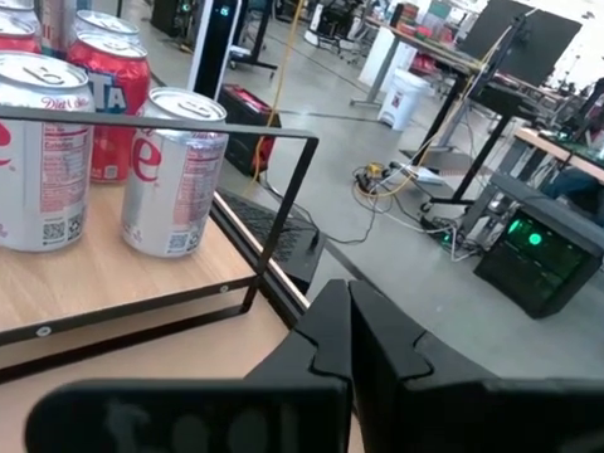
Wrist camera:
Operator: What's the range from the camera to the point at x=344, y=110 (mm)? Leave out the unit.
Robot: 4934
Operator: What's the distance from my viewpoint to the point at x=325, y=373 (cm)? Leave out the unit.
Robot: 5.9
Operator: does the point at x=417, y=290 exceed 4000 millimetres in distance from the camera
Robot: no
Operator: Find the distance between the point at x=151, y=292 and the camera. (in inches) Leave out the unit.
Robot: 11.9
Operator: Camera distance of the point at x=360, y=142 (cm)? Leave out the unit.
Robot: 427.5
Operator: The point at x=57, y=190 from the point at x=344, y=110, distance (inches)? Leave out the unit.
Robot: 193.6
